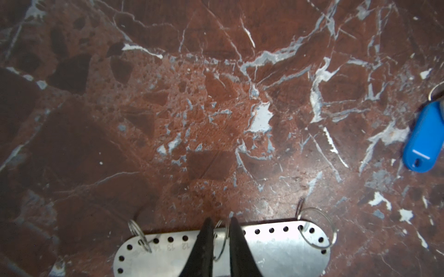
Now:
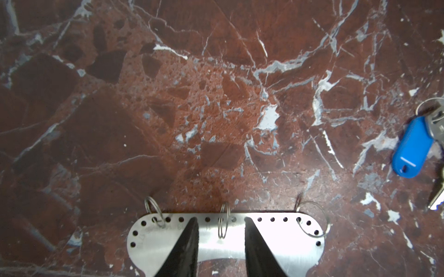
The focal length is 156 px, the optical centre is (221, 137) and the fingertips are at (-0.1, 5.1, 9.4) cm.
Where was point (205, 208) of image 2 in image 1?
[196, 224]
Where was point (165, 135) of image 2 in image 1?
[145, 148]
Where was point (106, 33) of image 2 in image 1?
[65, 35]
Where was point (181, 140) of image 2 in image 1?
[163, 152]
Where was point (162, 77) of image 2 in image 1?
[135, 82]
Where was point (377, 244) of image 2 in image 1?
[388, 247]
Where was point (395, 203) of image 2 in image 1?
[407, 200]
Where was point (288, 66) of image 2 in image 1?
[279, 57]
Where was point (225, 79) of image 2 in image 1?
[208, 78]
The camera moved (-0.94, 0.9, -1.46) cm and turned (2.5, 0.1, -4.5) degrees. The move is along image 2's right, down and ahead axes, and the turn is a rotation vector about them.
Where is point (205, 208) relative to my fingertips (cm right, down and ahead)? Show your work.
Match in image 1: (196, 224)
Lens distortion: small
Without the rotation = (196, 224) rotated by (-2.5, -0.1, 4.5) degrees = (188, 231)
Shift in y = 231 - 208 = 23 px
Pixels from centre = 231 - 137 = 94 px
Depth = (focal length * move down - pixels from centre * move ahead) / shift = (156 * 0.9 - 94 * (-1.46)) / 23 = (140.4 - (-137.24)) / 23 = 277.64 / 23 = 12.1 cm
Right of the camera: about -1.3 cm
Down from the camera: about 5.1 cm
From the fingertips = (right, down, depth) - fingertips = (-1.3, 5.1, 12.1) - (-0.1, 5.1, 9.4) = (-1.2, 0.0, 2.7) cm
Between the fingers? no
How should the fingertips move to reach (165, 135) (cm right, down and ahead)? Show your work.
Match in image 1: (145, 148)
Lens distortion: small
Without the rotation = (145, 148) rotated by (-2.5, -0.1, 4.5) degrees = (144, 149)
Shift in x = 144 - 165 = -21 px
Pixels from centre = 144 - 221 = -77 px
Depth = (focal length * move right - pixels from centre * move ahead) / shift = (156 * (-0.94) - (-77) * (-1.46)) / (-21) = (-146.64 - 112.42) / (-21) = -259.06 / (-21) = 12.3 cm
Right of the camera = (x - centre x) * depth / focal length = (165 - 221) * 12.3 / 156 = -4.4 cm
Down from the camera = (y - centre y) * depth / focal length = (135 - 137) * 12.3 / 156 = -0.2 cm
From the fingertips = (right, down, depth) - fingertips = (-4.4, -0.2, 12.3) - (-0.1, 5.1, 9.4) = (-4.3, -5.3, 2.9) cm
Between the fingers? no
